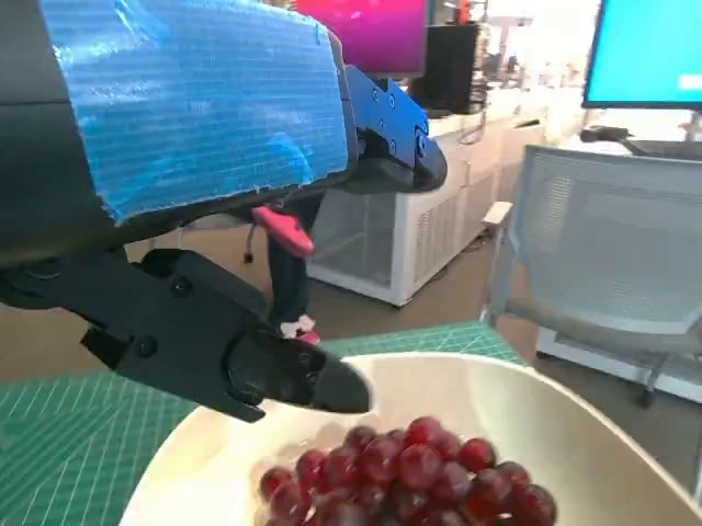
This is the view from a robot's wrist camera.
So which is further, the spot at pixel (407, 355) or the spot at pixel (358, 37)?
the spot at pixel (358, 37)
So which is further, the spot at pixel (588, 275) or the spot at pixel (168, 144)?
the spot at pixel (588, 275)
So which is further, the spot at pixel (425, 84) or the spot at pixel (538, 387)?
the spot at pixel (425, 84)
